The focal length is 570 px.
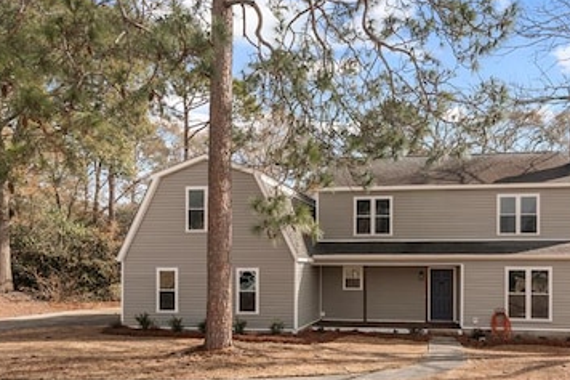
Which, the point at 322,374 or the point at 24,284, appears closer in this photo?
the point at 322,374

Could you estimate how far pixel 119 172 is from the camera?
998 inches

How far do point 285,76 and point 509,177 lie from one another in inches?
356

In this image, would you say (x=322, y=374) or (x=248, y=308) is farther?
(x=248, y=308)

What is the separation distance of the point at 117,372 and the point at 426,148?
7323mm

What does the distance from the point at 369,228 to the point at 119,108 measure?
10045mm

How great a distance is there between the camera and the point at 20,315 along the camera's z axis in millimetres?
21668

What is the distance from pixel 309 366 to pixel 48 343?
22.1 feet

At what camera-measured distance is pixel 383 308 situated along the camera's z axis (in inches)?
708

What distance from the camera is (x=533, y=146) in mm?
29042

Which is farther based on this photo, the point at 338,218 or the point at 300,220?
the point at 338,218

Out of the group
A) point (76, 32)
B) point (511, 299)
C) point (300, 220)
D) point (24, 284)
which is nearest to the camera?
point (76, 32)

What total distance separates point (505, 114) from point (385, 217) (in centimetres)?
762

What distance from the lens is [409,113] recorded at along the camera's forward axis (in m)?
11.3

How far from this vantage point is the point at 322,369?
1065 centimetres

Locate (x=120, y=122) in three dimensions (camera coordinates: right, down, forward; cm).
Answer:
(-281, -115, 1055)

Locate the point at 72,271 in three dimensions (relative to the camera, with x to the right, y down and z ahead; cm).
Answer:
(-904, 358, 2597)

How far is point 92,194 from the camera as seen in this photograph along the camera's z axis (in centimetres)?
3605

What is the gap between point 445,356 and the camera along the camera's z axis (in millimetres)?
12231

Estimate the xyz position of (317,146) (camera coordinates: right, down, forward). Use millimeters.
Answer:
(700, -875, 11807)

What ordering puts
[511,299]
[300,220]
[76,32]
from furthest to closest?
1. [511,299]
2. [300,220]
3. [76,32]

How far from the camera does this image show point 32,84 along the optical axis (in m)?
8.80

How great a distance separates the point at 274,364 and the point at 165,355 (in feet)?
8.28
